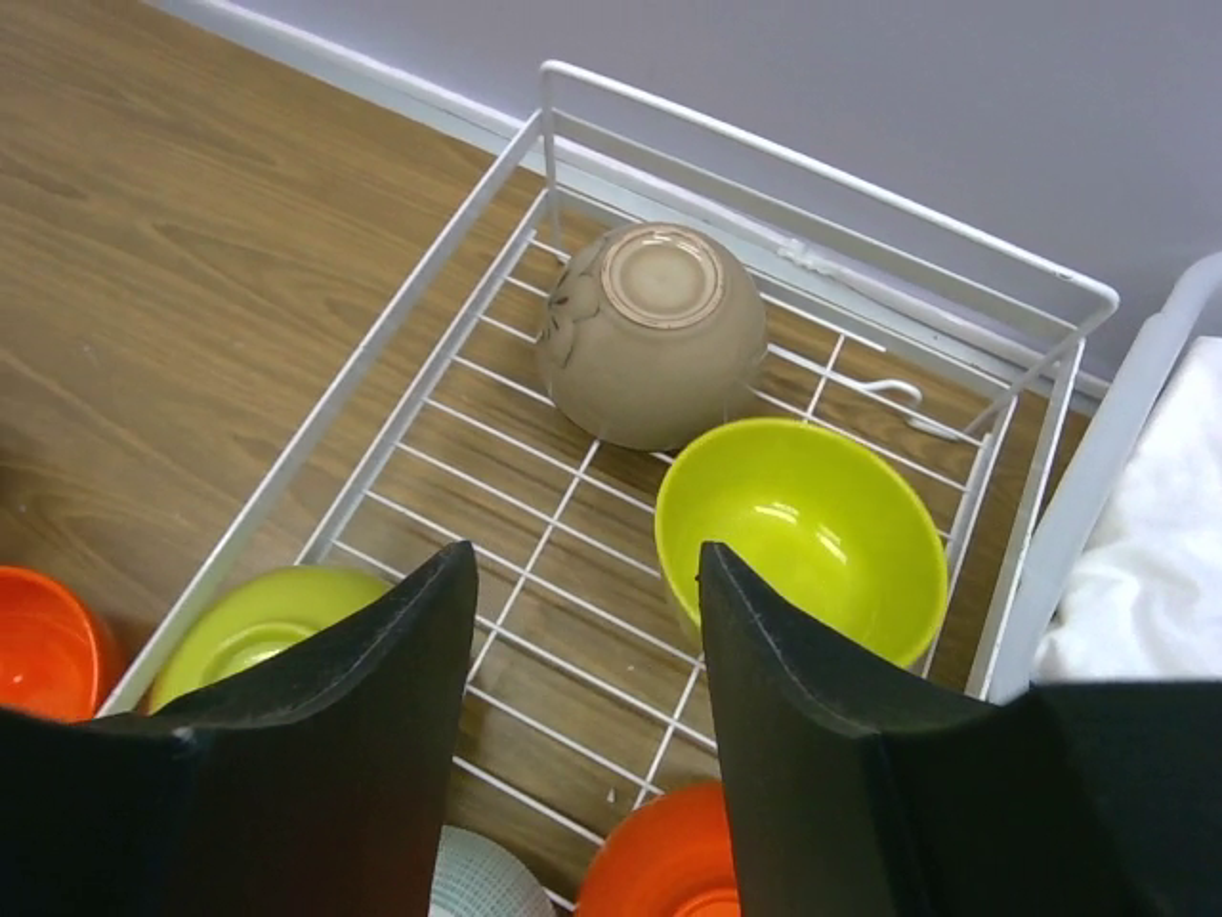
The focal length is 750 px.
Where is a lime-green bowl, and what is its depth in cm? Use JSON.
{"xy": [825, 520], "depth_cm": 32.6}
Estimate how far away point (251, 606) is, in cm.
26.3
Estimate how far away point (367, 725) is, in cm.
8.2
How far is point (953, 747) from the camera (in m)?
0.043
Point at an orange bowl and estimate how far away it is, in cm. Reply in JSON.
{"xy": [663, 864], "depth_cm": 24.5}
